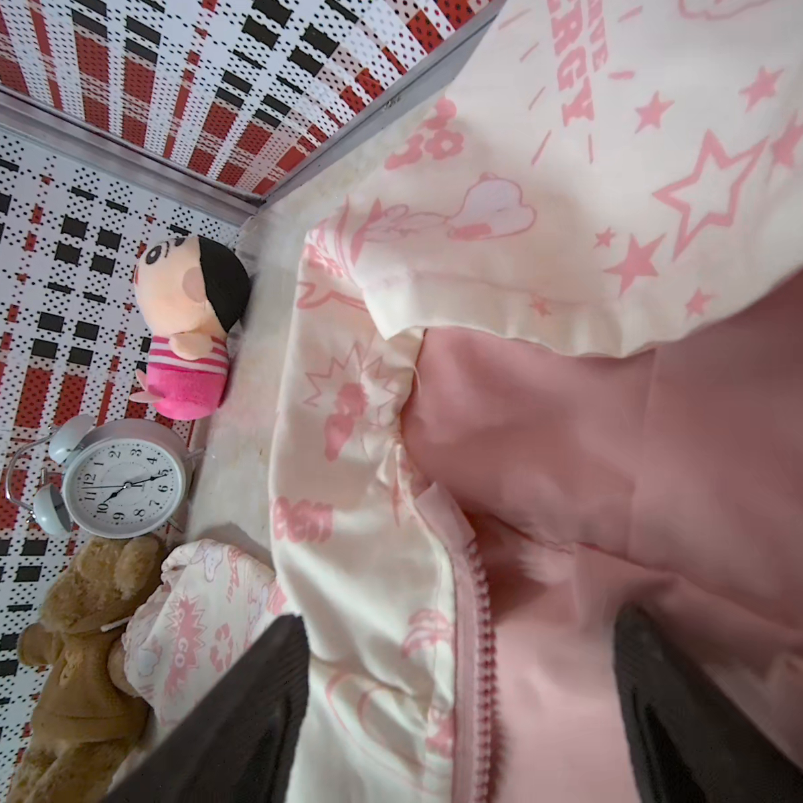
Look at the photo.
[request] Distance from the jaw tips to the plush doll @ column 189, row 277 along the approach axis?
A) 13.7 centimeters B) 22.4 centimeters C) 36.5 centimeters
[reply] C
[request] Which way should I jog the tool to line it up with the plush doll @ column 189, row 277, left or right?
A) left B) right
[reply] A
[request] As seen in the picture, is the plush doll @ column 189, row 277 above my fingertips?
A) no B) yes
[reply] B
